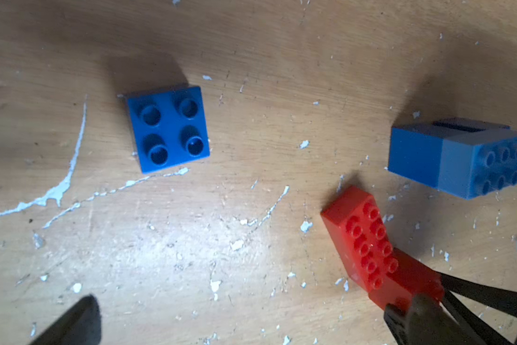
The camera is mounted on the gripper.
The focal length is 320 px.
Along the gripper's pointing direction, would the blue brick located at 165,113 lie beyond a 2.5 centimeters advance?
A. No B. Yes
B
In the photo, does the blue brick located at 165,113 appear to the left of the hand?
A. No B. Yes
B
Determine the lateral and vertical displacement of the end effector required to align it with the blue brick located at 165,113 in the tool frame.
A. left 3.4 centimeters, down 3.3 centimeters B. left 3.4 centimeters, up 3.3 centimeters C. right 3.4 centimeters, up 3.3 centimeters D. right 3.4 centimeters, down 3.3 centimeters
B
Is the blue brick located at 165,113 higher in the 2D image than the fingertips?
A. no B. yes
B
